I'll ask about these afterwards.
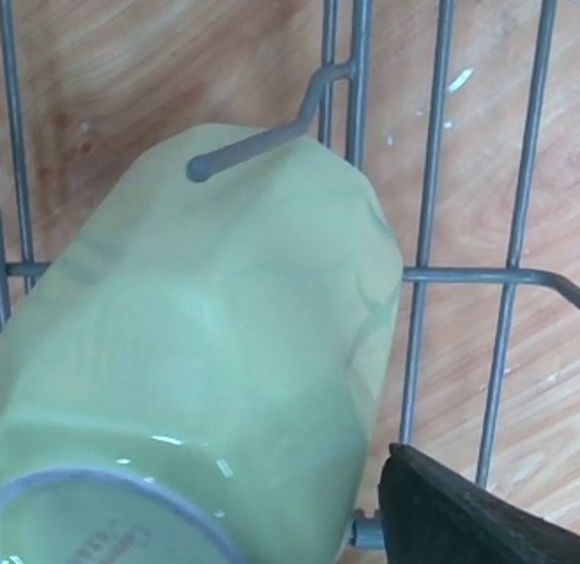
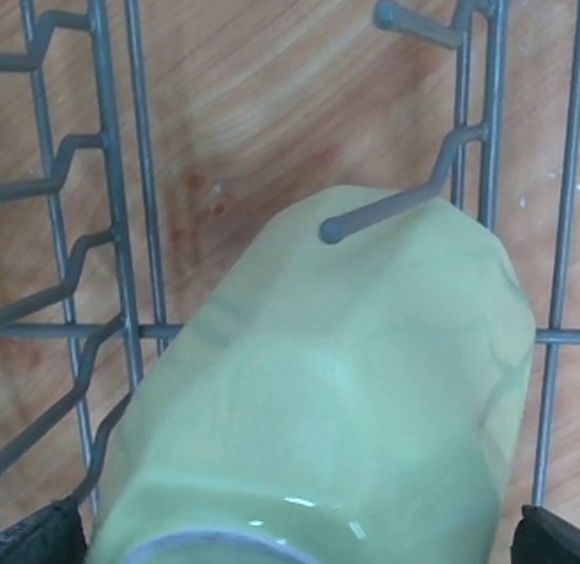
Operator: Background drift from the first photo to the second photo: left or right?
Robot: right
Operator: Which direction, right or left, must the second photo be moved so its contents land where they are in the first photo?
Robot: left
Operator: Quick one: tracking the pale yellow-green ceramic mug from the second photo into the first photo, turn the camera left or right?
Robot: left
